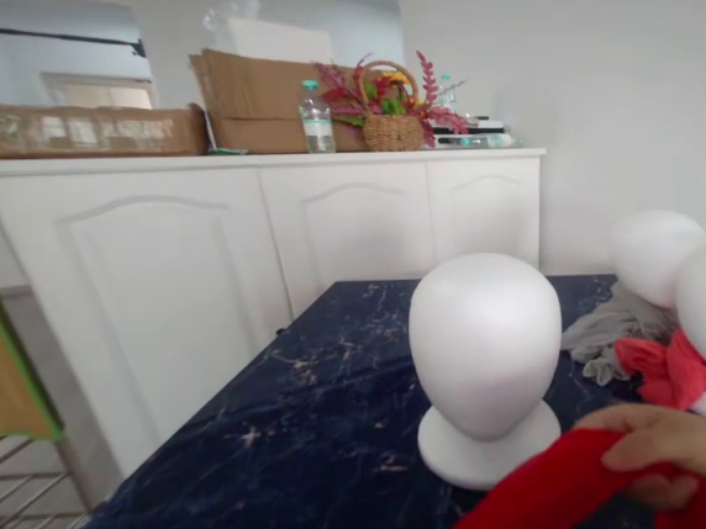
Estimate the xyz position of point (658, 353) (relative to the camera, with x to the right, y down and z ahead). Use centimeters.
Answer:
(38.7, 16.4, 43.2)

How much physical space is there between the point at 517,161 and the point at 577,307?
64.2 cm

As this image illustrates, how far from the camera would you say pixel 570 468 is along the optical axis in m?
0.216

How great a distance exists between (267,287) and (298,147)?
456 millimetres

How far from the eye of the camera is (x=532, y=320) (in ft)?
1.133

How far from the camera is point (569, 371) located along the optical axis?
545 millimetres

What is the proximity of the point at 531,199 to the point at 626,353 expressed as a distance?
0.843 metres

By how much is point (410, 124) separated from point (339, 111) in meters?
0.217

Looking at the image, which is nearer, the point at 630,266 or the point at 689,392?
the point at 689,392

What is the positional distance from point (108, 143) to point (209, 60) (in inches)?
11.85

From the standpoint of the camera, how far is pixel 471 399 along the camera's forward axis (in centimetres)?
34.7

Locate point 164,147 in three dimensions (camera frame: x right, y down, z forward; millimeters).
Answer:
(-349, -314, 909)

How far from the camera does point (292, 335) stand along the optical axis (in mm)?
833

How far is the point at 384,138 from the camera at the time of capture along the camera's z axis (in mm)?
943

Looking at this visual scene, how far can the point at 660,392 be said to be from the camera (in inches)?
16.13

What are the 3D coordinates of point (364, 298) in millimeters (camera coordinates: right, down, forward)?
(34, 102, 978)

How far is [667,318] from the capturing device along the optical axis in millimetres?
500

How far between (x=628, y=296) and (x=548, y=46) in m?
1.905

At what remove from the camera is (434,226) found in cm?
113.2
